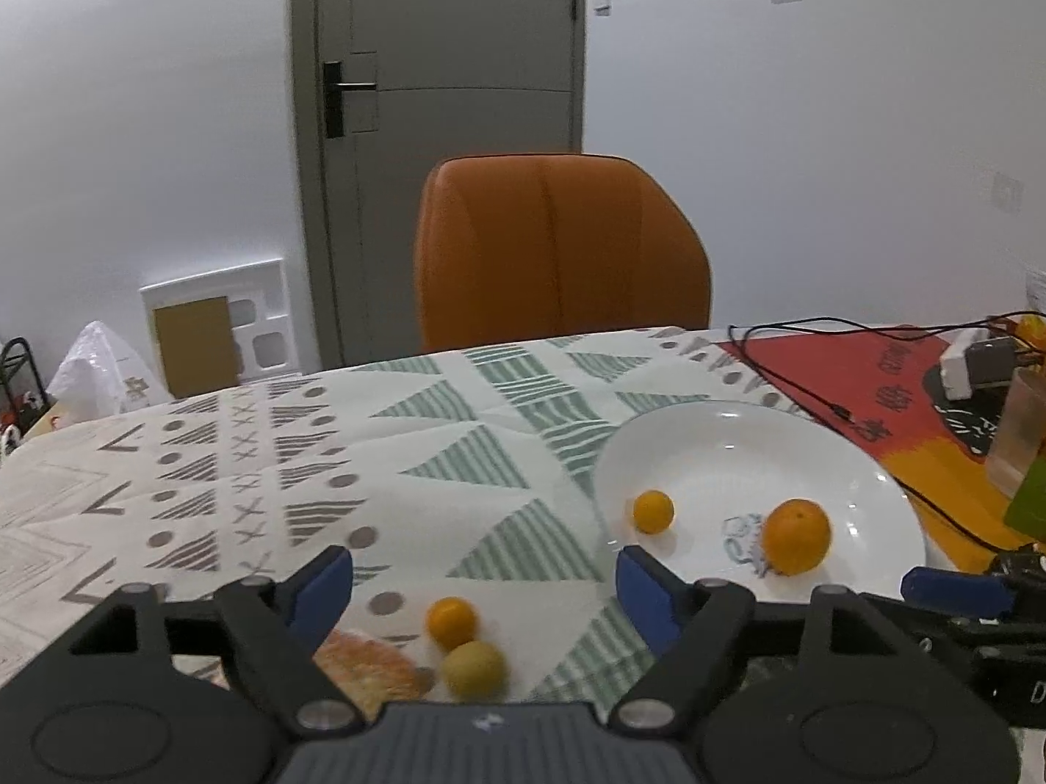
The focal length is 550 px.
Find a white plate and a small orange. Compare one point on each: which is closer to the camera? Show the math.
White plate: at (714, 443), depth ≈ 34.2 cm
Small orange: at (653, 510), depth ≈ 28.6 cm
Comparison: 28.6 < 34.2
Closer: small orange
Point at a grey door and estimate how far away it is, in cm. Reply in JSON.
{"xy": [449, 83], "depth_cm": 136.6}
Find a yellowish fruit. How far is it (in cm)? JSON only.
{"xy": [473, 670], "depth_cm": 21.1}
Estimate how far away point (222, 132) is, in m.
1.24
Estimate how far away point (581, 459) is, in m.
0.36
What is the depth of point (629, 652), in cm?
23.5
